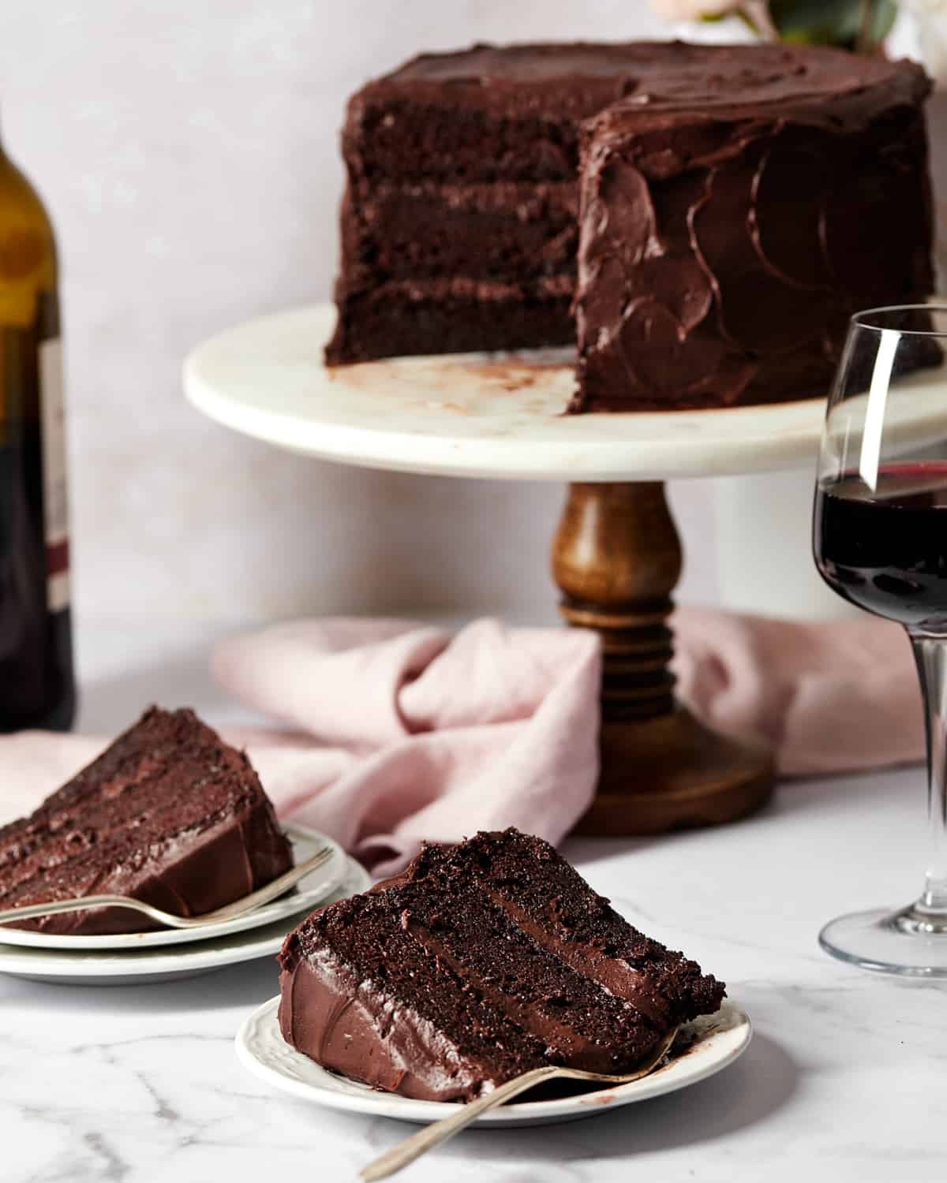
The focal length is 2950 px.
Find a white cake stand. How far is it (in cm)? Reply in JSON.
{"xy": [587, 536], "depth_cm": 110.2}
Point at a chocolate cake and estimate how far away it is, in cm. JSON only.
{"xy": [658, 222], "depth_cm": 102.3}
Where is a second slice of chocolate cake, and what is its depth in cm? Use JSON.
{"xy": [482, 975], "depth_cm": 85.5}
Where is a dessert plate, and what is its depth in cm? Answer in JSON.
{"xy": [563, 1109], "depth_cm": 81.4}
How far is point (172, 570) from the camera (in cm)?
139.0
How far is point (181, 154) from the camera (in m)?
1.328
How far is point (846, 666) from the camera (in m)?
1.197
